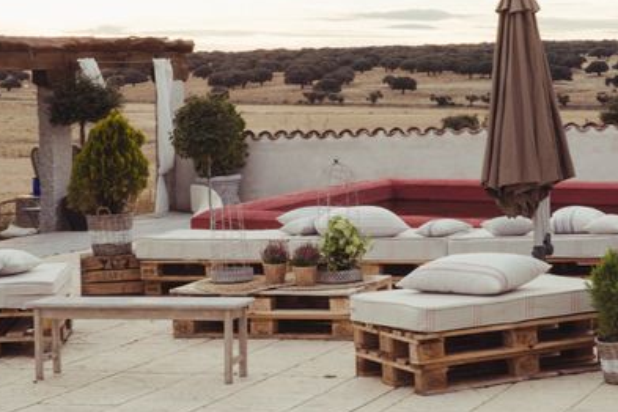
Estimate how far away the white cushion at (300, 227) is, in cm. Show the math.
Edges: (280, 229), (314, 226)
True span ≈ 28.0 cm
Apparent span = sqrt((314 - 280)^2 + (229 - 226)^2) = 34 px
Focal length ≈ 1430 px
Depth = focal length * true span / apparent span = 1430 * 28.0 / 34 = 1177.6 cm
